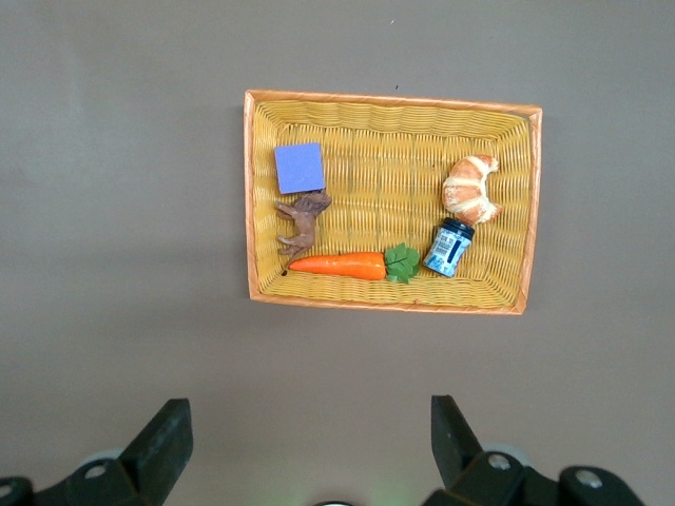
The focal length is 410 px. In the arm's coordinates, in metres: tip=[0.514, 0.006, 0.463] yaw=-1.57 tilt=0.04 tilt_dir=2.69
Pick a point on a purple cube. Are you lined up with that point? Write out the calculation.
Purple cube: pixel (299, 160)
Going straight down, the gripper lands at: (335, 246)
Gap right in the picture ~ -0.046 m
Gap up in the picture ~ 0.124 m
Picture right, in the arm's axes = (cos(yaw), sin(yaw)) = (cos(-1.57), sin(-1.57)) = (0.001, -1.000)
Picture up, in the arm's axes = (-sin(yaw), cos(yaw)) = (1.000, 0.001)
Move = gap right * picture right + gap up * picture up = -0.046 * (0.001, -1.000) + 0.124 * (1.000, 0.001) = (0.124, 0.046) m
Target = tip + move = (0.514, 0.006) + (0.124, 0.046) = (0.638, 0.052) m
Distance to move = sqrt(0.124**2 + 0.046**2) = 0.132 m
Lined up (within 0.02 m)? 0.132 >= 0.02, so no
